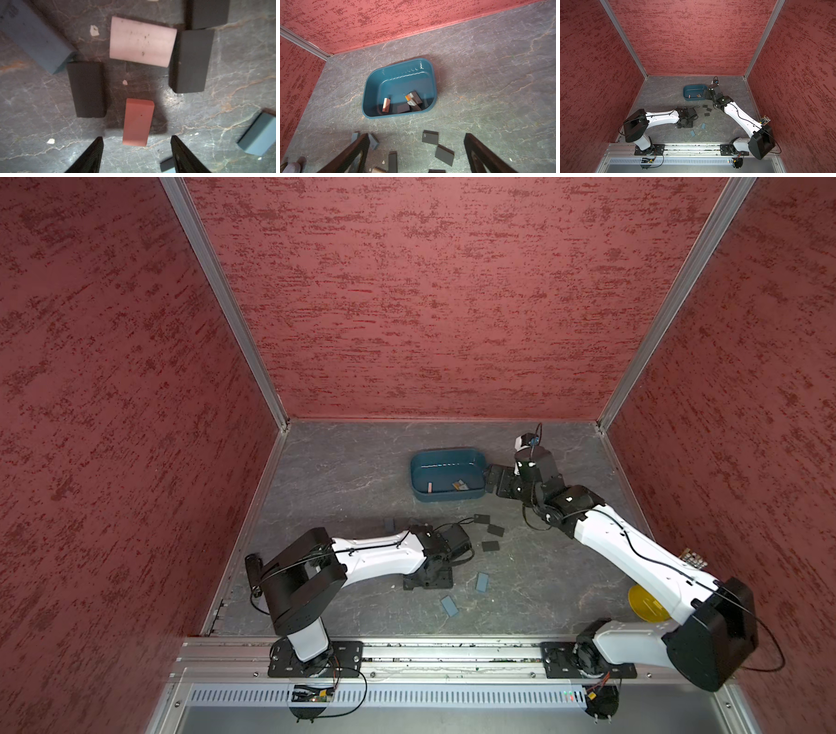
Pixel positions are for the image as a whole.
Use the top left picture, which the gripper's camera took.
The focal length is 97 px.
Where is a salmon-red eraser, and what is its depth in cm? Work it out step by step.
Location: (138, 122)
Opposite edges: (136, 146), (140, 99)
Size in the image = √((140 − 136)² + (146 − 99)²) = 47 px
Real size ≈ 4.6 cm
Depth = focal length × real size / size in the image = 97 × 4.6 / 47 = 9.5 cm
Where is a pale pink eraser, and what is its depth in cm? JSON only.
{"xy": [141, 42], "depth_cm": 6.7}
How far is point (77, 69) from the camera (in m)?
0.072
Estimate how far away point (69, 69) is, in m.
0.072
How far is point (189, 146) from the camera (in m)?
0.114
